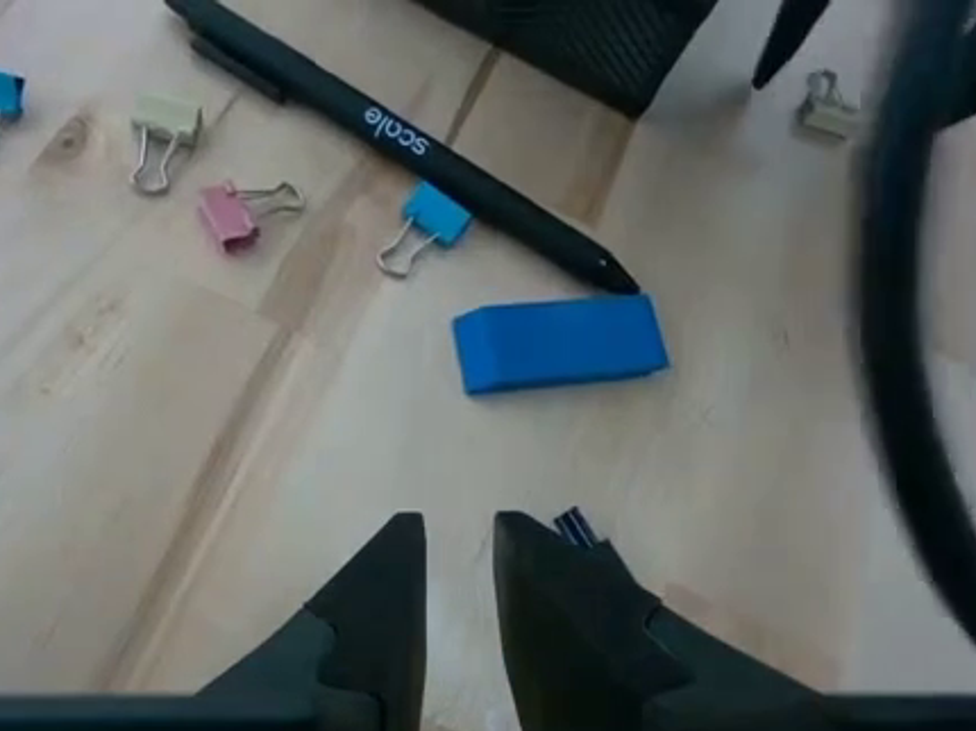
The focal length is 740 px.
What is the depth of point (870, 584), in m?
0.17
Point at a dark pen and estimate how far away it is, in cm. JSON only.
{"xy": [234, 44], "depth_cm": 18.9}
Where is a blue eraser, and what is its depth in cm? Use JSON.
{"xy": [586, 339], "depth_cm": 17.5}
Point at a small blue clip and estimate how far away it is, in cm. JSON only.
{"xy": [436, 214], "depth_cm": 18.3}
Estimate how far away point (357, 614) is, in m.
0.07
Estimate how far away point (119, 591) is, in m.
0.15
